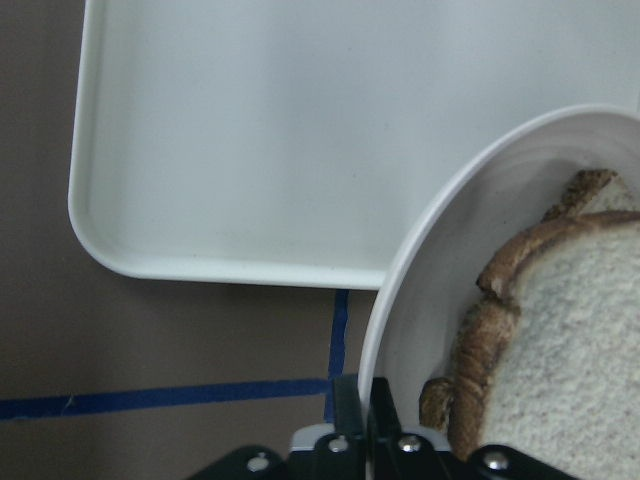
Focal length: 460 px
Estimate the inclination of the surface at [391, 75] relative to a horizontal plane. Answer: 0 degrees
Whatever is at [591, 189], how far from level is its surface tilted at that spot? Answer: 30 degrees
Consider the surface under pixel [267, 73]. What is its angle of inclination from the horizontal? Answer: 0 degrees
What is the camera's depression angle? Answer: 68 degrees
